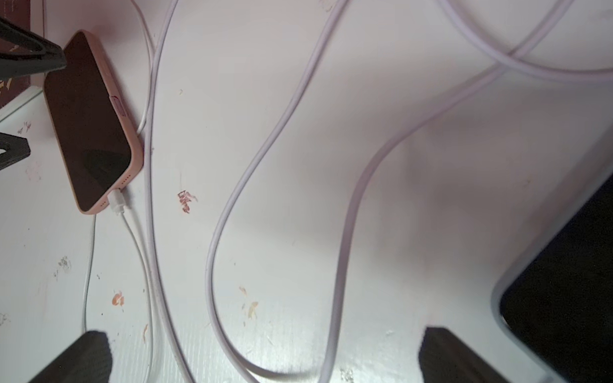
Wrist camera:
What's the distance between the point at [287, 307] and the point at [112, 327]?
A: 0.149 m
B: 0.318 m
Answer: A
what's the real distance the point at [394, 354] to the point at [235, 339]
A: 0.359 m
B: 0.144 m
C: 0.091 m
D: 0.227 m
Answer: C
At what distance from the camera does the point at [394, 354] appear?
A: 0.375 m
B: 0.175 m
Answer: B
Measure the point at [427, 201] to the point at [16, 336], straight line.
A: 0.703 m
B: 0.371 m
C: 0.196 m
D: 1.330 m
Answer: B
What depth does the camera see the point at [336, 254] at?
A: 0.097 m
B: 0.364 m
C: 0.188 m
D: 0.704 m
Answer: C
